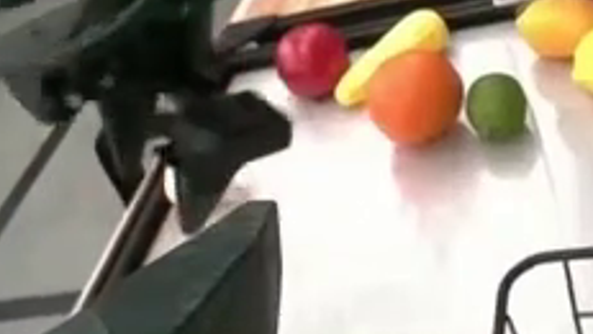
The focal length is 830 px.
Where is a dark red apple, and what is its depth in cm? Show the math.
Pixel: (309, 60)
Edge pixels: (311, 24), (311, 98)
Size in the image = 98 - 24 = 74 px
Actual size ~ 6.7 cm
Distance from the camera = focal length * actual size / size in the image = 830 * 6.7 / 74 = 75.1 cm
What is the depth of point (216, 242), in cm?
9.1
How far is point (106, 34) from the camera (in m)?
0.392
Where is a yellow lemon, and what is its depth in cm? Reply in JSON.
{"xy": [560, 16], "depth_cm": 68.3}
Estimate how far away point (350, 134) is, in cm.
71.1
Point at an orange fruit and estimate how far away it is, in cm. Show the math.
Pixel: (412, 104)
Edge pixels: (372, 119), (457, 77)
Size in the image = sqrt((457 - 372)**2 + (119 - 77)**2) = 95 px
Actual size ~ 7.4 cm
Distance from the camera = focal length * actual size / size in the image = 830 * 7.4 / 95 = 64.7 cm
